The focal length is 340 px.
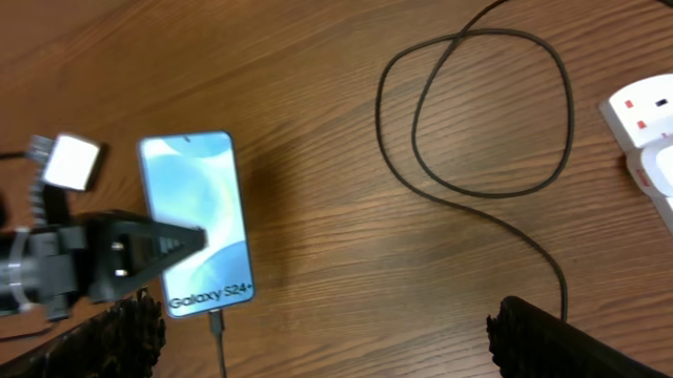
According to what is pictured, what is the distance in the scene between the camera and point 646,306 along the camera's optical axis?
336 millimetres

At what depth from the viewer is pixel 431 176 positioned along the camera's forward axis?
388 mm

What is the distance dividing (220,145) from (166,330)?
334mm

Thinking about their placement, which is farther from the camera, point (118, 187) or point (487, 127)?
point (118, 187)

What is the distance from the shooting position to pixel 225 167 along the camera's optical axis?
29.9 cm

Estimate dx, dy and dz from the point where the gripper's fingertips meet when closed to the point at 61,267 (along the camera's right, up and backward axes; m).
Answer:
(-0.182, -0.019, -0.132)

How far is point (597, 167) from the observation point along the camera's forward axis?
0.348 m

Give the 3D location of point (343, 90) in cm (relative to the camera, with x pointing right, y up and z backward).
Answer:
(1.2, 11.9, -41.9)

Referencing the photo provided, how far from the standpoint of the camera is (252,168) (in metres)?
0.450

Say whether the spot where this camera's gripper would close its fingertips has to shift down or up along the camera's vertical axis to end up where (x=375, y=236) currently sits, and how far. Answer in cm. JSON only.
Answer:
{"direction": "down", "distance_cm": 2.4}

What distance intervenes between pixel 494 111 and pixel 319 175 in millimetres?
214

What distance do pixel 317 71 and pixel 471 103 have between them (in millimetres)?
189

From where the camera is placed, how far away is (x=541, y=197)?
361 millimetres

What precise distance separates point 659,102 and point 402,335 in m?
0.346

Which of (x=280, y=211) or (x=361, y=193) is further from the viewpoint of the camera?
(x=280, y=211)

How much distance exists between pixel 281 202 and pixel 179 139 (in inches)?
6.81

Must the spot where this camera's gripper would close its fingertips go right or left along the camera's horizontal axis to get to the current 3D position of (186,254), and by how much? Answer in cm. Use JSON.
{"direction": "left", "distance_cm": 12.2}

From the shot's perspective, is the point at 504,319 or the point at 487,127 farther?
the point at 487,127

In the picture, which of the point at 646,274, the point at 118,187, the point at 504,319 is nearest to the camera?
the point at 504,319

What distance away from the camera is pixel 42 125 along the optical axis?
55.2 cm

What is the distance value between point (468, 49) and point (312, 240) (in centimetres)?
28.8

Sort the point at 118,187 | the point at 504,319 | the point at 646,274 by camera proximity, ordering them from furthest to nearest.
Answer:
the point at 118,187, the point at 646,274, the point at 504,319

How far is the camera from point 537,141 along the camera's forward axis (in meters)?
0.362

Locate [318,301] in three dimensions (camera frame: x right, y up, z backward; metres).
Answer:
(-0.019, -0.142, -0.424)

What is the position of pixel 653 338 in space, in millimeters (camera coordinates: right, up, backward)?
(315, -149, -334)

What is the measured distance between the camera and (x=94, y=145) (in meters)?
0.258

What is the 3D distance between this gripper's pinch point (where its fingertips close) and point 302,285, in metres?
0.349
